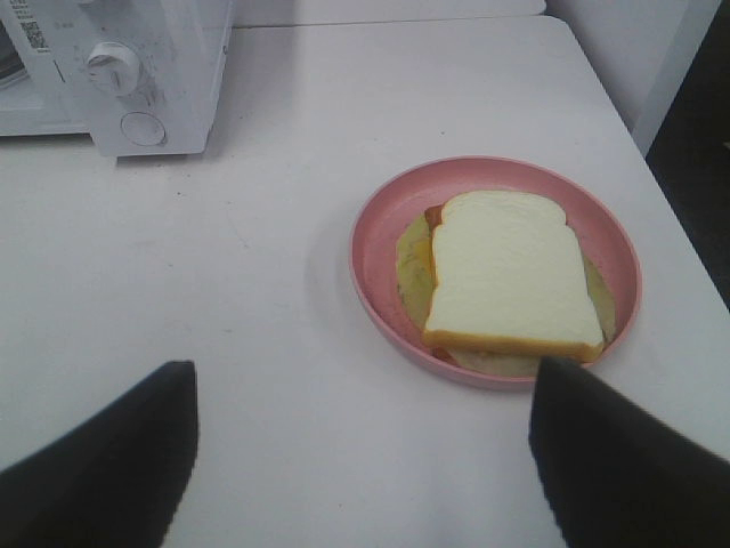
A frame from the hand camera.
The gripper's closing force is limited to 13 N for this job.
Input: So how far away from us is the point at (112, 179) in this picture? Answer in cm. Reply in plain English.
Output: It's roughly 52 cm from the lens.
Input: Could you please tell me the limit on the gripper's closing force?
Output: 13 N
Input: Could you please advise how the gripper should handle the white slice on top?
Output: Grip it gently by its edges so that it isn't squashed or torn.
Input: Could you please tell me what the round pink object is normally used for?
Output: Holding or serving food.
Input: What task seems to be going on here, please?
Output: A sandwich seems to be being put together or handled on a plate.
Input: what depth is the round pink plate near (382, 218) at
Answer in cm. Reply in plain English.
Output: I'd estimate 46 cm.
